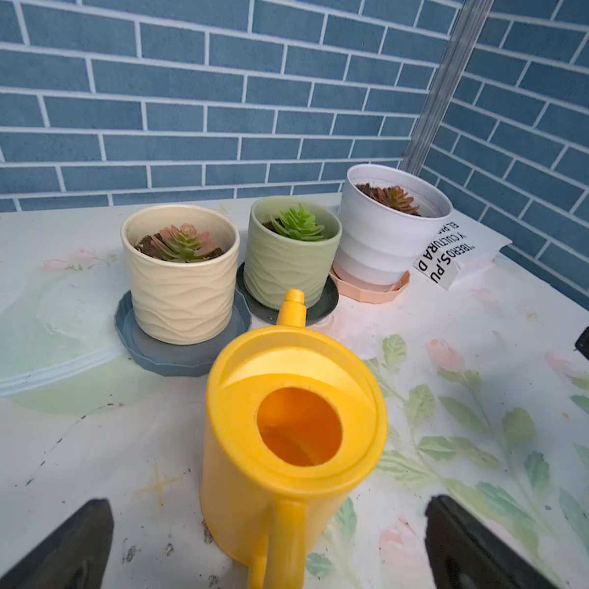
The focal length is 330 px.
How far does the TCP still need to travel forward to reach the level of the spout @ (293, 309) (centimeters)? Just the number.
14.2
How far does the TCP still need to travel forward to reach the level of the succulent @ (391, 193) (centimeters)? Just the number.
36.2
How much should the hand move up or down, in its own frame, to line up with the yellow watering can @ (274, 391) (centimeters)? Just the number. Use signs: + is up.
-2.1
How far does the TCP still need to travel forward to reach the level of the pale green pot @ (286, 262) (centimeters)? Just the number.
25.7
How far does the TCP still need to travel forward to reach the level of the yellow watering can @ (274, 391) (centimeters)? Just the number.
7.2
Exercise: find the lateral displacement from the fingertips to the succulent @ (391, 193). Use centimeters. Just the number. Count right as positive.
15.3
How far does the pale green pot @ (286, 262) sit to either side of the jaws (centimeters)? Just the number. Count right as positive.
1.9
